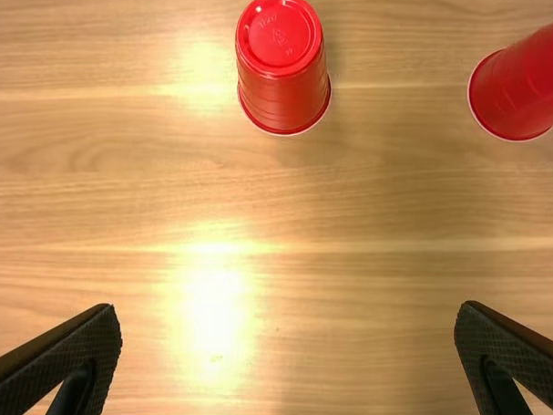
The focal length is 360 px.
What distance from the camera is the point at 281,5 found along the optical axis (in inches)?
9.80

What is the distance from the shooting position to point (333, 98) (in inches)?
14.09

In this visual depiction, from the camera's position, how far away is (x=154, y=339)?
14.36 inches

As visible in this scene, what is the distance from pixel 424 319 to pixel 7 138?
46.8 centimetres

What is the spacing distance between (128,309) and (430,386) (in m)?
0.313

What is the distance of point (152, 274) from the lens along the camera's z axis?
0.366 m

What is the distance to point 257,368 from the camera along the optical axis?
359mm

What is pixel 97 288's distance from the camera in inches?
14.51

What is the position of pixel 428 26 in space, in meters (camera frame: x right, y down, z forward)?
(0.155, -0.184, 0.354)

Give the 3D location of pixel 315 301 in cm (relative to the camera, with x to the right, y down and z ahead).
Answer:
(3.9, 9.4, 35.7)

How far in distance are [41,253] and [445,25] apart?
0.477m

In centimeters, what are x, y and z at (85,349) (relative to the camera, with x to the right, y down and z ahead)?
(-3.7, 2.8, 7.0)

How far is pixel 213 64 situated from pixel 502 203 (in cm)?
32.4

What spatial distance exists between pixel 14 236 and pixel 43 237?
0.031 m

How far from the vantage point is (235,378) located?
14.17 inches

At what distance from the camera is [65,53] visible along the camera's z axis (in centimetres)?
37.3

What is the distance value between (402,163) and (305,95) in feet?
0.427

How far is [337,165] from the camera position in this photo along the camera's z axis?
0.357 metres
